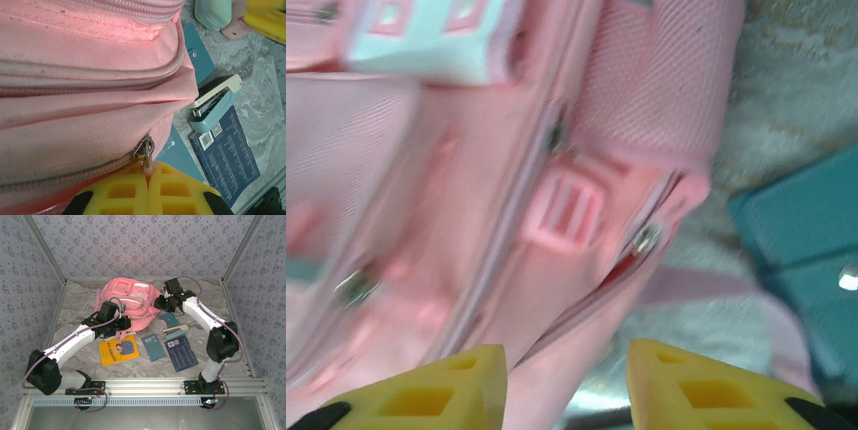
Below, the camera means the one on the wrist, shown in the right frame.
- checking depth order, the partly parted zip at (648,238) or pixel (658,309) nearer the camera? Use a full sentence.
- Between the partly parted zip at (648,238) and pixel (658,309), the one closer to the camera is the partly parted zip at (648,238).
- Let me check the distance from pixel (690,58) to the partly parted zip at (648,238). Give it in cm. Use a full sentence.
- The 3D distance between pixel (690,58) and the partly parted zip at (648,238) comes to 7.7 cm.
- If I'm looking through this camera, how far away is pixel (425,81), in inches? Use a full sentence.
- Pixel (425,81) sits 7.2 in from the camera.
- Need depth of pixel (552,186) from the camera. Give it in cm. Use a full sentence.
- The range from the camera to pixel (552,186) is 16.7 cm.
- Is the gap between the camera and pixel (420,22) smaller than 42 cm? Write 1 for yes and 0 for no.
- 1
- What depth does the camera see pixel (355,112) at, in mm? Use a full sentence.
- The range from the camera to pixel (355,112) is 163 mm.
